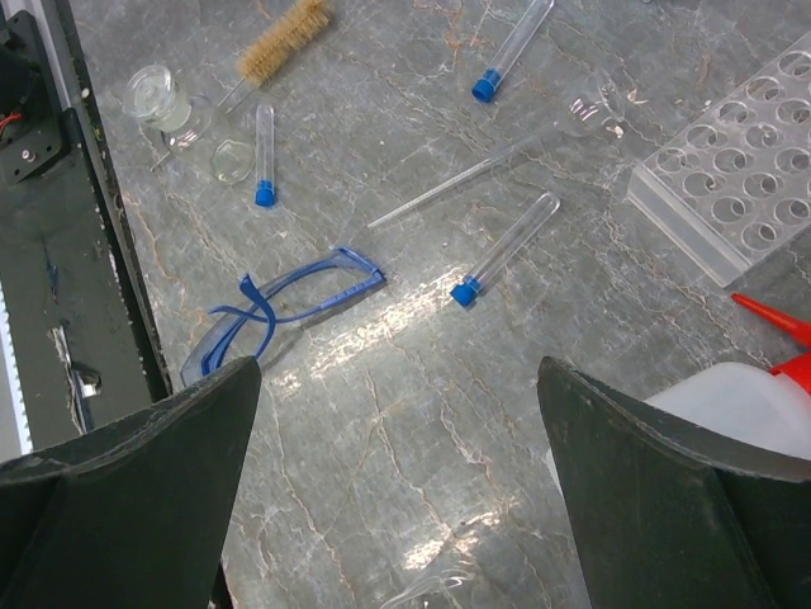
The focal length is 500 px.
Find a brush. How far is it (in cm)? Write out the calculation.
Pixel: (306, 18)
Endpoints: (258, 38), (282, 64)
Size in pixels = √((282 - 258)² + (64 - 38)²) = 35 px
Actual size ≈ 2.7 cm
Distance = focal length × actual size / size in pixels = 500 × 2.7 / 35 = 38.6 cm
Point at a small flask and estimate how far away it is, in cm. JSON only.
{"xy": [198, 133], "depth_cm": 34.7}
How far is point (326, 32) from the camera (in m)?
0.39
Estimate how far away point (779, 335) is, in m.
0.25
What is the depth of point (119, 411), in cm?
37.0
